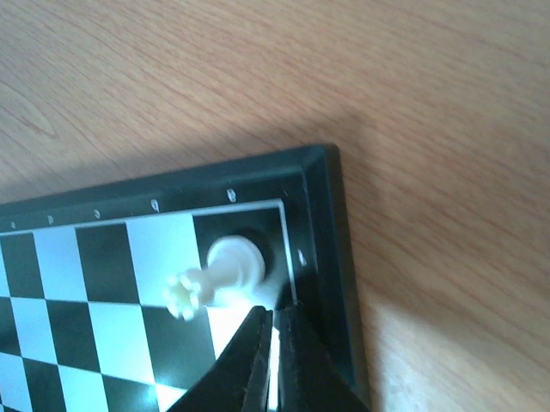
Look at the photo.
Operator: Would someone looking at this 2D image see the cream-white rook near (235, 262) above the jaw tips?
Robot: Yep
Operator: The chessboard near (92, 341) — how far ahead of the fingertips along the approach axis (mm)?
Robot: Approximately 30 mm
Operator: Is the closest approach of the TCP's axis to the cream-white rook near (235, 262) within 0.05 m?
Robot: Yep
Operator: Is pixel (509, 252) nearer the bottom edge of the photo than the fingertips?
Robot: Nope
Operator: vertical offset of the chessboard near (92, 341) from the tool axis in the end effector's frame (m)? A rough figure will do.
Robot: Down by 0.04 m
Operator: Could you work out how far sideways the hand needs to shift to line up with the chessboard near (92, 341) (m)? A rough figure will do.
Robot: Left by 0.08 m
